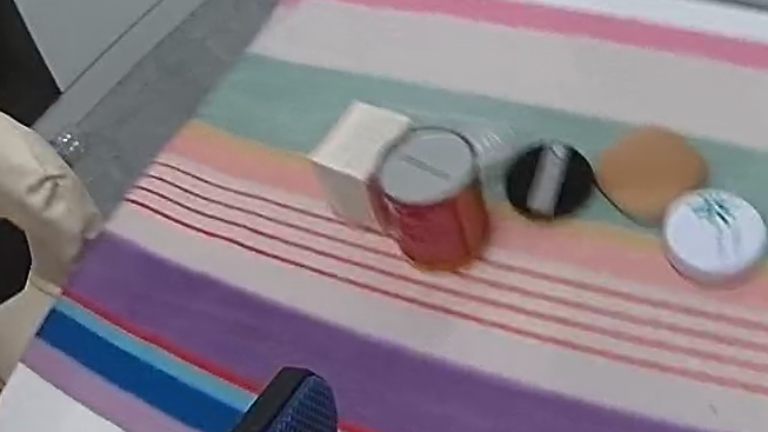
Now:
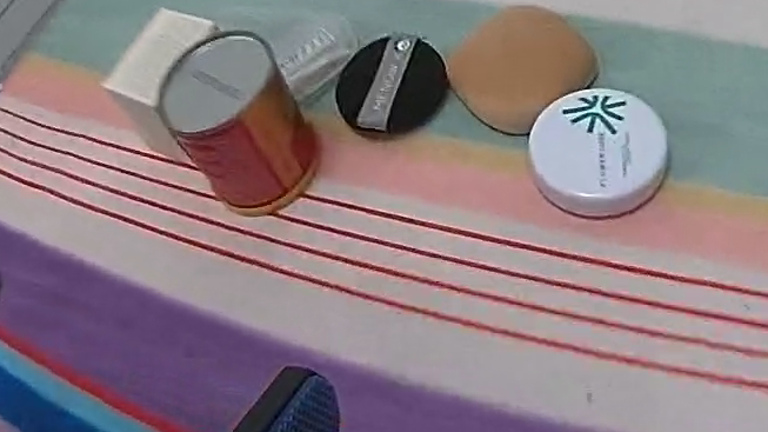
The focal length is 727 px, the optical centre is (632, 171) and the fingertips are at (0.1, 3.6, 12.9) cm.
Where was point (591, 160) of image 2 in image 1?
[712, 244]
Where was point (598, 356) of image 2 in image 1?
[717, 381]
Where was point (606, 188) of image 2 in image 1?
[722, 265]
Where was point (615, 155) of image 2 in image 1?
[729, 241]
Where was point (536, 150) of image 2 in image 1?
[671, 235]
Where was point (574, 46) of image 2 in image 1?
[692, 159]
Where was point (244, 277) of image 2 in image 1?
[431, 319]
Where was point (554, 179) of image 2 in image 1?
[685, 256]
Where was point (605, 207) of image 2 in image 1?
[721, 278]
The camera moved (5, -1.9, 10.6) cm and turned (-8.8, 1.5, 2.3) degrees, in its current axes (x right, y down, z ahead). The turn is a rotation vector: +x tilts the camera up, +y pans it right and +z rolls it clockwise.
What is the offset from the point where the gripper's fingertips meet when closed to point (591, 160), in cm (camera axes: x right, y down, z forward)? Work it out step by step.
Match in image 1: (712, 244)
Lens distortion: small
Corrected for the turn = (712, 244) rotated by (8.8, -1.5, -2.3) degrees = (693, 129)
Parallax in x = 693 - 591 = 102 px
Pixels from centre = 693 - 632 = 61 px
Depth = (focal length × move right - pixels from centre × move ahead) / parallax = (727 × 5 - 61 × 10.6) / 102 = (3635 - 646.6) / 102 = 2988.4 / 102 = 29.3 cm
Right of the camera = (x - centre x) × depth / focal length = (591 - 632) × 29.3 / 727 = -1.7 cm
Down from the camera = (y - centre y) × depth / focal length = (160 - 171) × 29.3 / 727 = -0.4 cm
Offset = (right, down, depth) - fingertips = (-1.7, -0.4, 29.3) - (0.1, 3.6, 12.9) = (-1.8, -4.0, 16.4) cm
If I closed now, would that point be between the fingertips? no
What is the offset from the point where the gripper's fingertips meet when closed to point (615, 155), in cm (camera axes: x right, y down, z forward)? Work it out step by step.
Match in image 1: (729, 241)
Lens distortion: small
Corrected for the turn = (729, 241) rotated by (8.8, -1.5, -2.3) degrees = (710, 126)
Parallax in x = 710 - 615 = 95 px
Pixels from centre = 710 - 632 = 78 px
Depth = (focal length × move right - pixels from centre × move ahead) / parallax = (727 × 5 - 78 × 10.6) / 95 = (3635 - 826.8) / 95 = 2808.2 / 95 = 29.6 cm
Right of the camera = (x - centre x) × depth / focal length = (615 - 632) × 29.6 / 727 = -0.7 cm
Down from the camera = (y - centre y) × depth / focal length = (155 - 171) × 29.6 / 727 = -0.7 cm
Offset = (right, down, depth) - fingertips = (-0.7, -0.7, 29.6) - (0.1, 3.6, 12.9) = (-0.8, -4.3, 16.7) cm
If I closed now, would that point be between the fingertips? no
